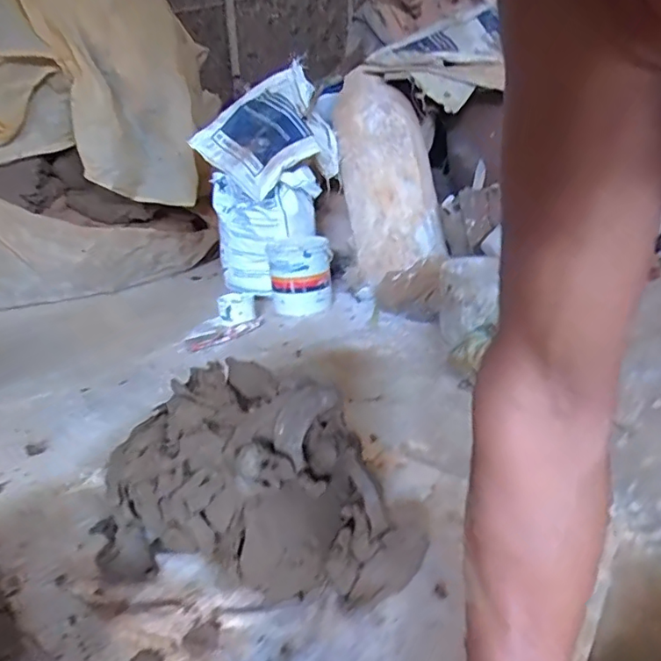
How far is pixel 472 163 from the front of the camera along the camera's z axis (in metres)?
1.737

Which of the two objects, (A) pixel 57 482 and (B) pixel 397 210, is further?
(B) pixel 397 210

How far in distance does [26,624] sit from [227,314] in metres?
0.890

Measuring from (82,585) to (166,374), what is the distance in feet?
1.969

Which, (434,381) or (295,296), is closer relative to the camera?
(434,381)

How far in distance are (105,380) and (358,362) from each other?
1.823 feet

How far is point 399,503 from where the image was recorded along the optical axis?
784mm

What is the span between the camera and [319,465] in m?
0.665

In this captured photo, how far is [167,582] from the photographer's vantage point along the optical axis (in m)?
0.676

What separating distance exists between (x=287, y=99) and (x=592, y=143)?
4.982ft

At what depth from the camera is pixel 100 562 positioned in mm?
682

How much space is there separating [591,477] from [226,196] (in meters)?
1.449

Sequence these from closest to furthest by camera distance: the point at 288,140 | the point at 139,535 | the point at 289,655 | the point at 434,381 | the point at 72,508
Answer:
the point at 289,655, the point at 139,535, the point at 72,508, the point at 434,381, the point at 288,140

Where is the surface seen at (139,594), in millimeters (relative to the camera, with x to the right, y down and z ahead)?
(-227, 313, 664)

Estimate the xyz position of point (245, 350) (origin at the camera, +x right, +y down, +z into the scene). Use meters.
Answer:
(-0.200, 0.047, 1.307)

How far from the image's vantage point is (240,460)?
58.7 centimetres

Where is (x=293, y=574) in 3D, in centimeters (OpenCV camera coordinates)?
(-4.1, 27.1, 62.3)

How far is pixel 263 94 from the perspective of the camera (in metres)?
1.602

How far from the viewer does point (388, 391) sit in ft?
3.479

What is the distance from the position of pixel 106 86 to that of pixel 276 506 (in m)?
1.433

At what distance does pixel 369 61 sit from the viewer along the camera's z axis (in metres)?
1.794

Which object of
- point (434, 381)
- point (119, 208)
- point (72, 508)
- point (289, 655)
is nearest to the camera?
point (289, 655)

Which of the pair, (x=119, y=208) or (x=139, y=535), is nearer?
(x=139, y=535)
